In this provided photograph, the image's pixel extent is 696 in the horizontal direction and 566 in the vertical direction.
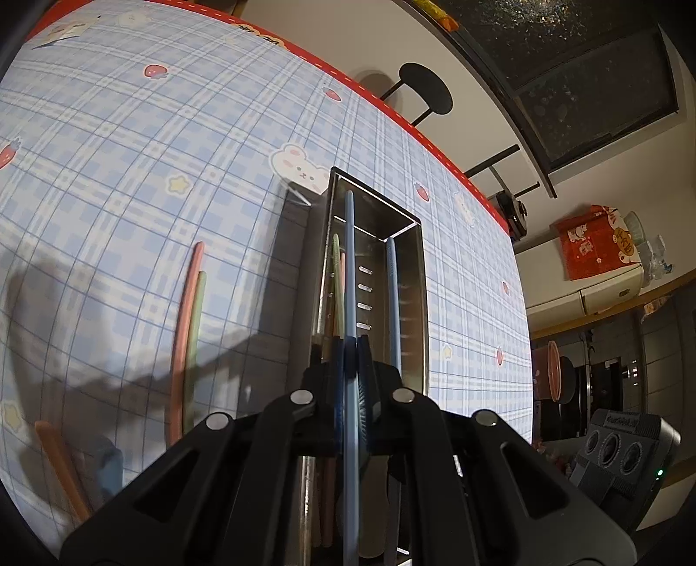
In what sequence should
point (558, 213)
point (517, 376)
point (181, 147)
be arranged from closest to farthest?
point (181, 147) < point (517, 376) < point (558, 213)

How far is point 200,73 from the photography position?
0.173 meters

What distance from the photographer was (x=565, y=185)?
3.984ft

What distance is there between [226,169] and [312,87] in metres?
0.198

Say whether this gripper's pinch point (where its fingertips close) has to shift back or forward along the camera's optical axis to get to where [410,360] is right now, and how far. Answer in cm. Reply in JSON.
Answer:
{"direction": "forward", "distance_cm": 5.6}

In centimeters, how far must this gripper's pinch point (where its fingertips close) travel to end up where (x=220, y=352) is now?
7.2

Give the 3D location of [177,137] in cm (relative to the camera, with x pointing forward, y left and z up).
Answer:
(14.9, 12.7, 10.6)

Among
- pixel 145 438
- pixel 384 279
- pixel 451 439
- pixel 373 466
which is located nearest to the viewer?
pixel 451 439

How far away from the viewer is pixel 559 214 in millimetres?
1446

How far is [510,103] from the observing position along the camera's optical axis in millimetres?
949

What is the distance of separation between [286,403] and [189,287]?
0.097 m

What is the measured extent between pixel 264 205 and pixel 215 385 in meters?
0.126

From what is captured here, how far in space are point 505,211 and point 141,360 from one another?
4.575 ft

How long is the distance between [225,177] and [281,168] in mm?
52

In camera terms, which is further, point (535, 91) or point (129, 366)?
point (535, 91)

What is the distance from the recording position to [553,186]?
125.7 cm

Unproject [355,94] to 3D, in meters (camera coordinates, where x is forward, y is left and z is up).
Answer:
(0.335, -0.011, 0.279)

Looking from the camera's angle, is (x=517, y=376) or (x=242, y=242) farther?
(x=517, y=376)

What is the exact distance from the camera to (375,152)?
30.4 centimetres

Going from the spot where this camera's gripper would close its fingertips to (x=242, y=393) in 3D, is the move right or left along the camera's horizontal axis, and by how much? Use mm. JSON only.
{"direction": "left", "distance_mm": 60}

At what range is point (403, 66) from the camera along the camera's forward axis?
740mm

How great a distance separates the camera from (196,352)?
12.6cm

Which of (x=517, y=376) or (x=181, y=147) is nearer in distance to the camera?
(x=181, y=147)

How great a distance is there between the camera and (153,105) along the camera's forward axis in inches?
5.44

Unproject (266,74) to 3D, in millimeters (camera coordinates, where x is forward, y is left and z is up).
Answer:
(230, 93, 235)

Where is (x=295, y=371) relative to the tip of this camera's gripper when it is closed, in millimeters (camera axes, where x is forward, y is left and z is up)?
(17, 30, -19)

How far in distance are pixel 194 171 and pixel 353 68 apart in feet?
3.566
